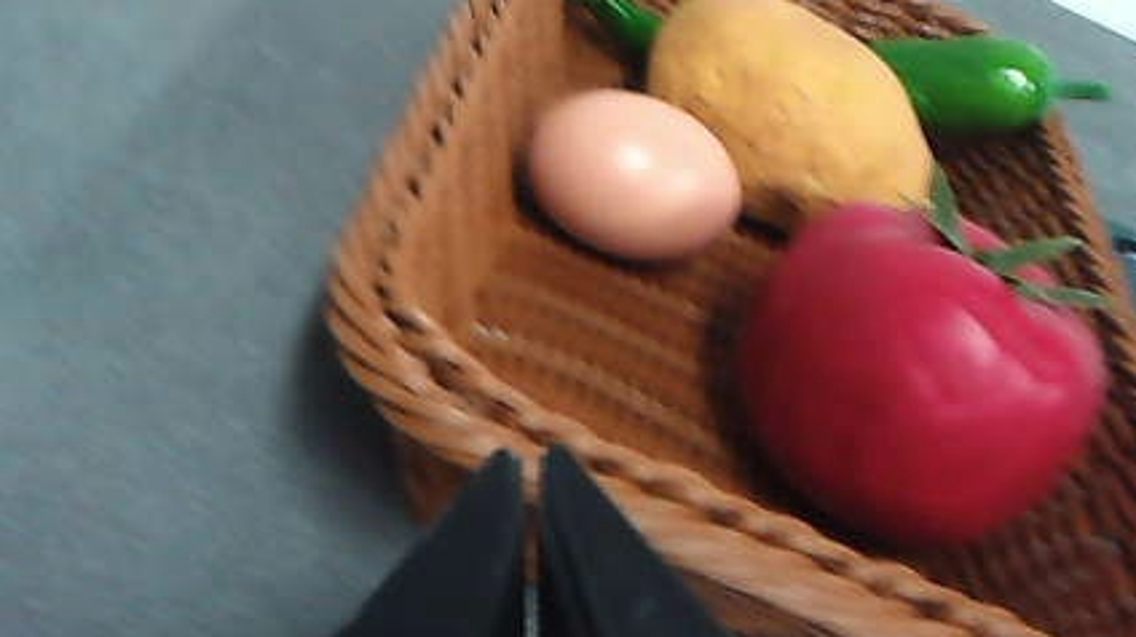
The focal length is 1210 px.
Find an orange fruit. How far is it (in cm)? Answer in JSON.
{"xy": [791, 95], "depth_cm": 34.2}
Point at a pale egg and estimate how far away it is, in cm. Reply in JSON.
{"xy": [633, 169], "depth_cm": 31.0}
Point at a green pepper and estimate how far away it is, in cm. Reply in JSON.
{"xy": [963, 78], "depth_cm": 39.5}
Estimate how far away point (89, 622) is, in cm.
21.1
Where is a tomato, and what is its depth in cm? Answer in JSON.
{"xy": [917, 381], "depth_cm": 24.6}
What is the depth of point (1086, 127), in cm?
60.7
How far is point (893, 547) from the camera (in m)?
0.29
